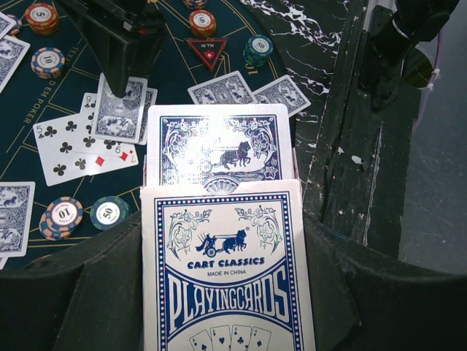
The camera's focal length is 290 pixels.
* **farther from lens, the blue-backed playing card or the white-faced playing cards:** The white-faced playing cards
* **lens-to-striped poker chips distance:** 13 in
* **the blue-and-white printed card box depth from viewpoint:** 4 in
